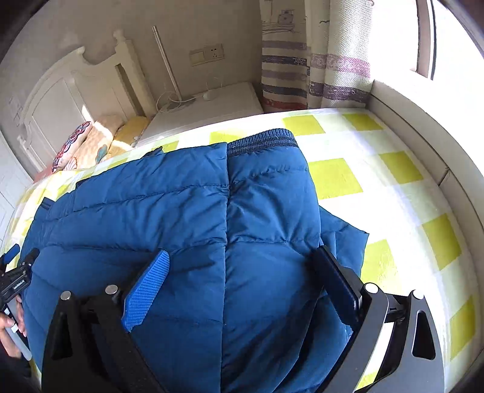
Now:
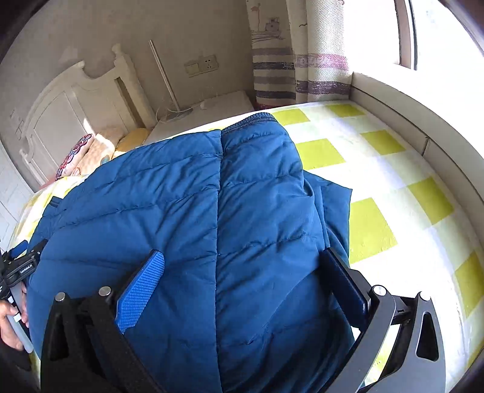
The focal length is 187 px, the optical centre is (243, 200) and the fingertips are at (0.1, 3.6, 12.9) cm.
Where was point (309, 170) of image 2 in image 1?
[323, 200]
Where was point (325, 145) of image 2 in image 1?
[341, 167]
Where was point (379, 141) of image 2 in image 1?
[398, 166]
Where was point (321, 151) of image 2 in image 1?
[336, 175]
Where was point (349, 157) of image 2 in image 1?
[366, 184]
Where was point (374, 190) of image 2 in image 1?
[388, 230]
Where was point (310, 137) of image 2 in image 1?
[325, 154]
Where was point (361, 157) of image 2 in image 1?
[379, 186]
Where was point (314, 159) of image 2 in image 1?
[328, 185]
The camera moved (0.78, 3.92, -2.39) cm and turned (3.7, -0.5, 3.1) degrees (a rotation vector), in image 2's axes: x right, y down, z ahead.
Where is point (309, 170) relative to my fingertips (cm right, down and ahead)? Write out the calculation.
Same point in image 1: (323, 200)
Lens distortion: small
Corrected for the turn = (323, 200) rotated by (-3.7, 0.5, -3.1) degrees = (325, 208)
Disparity in y = 208 − 170 = 38 px
Pixels from centre = 208 − 200 = 8 px
Depth = (focal length × move down − pixels from centre × move ahead) / disparity = (187 × 3.92 − 8 × (-2.39)) / 38 = (733.04 − (-19.12)) / 38 = 752.16 / 38 = 19.8 cm
Right of the camera ≈ 7.4 cm
Down from the camera ≈ -3.3 cm
From the fingertips = (right, down, depth) − fingertips = (7.4, -3.3, 19.8) − (0.1, 3.6, 12.9) = (7.3, -6.9, 6.9) cm
Would the fingertips close on that exact spot? no
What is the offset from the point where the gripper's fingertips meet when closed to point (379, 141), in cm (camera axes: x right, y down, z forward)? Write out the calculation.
Same point in image 1: (398, 166)
Lens distortion: too large to triangulate
Depth ≈ 20.3 cm
Right of the camera ≈ 19.2 cm
Down from the camera ≈ -8.3 cm
From the fingertips = (right, down, depth) − fingertips = (19.2, -8.3, 20.3) − (0.1, 3.6, 12.9) = (19.1, -11.9, 7.4) cm
Would the fingertips close on that exact spot? no
